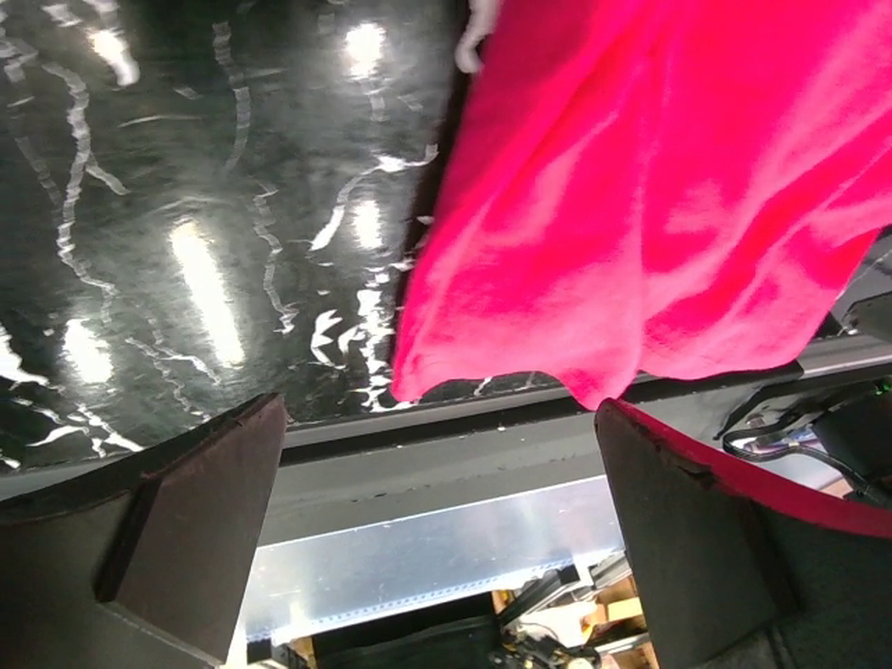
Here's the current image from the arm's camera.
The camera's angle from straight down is 55 deg.
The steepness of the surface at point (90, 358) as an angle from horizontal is 0 deg.
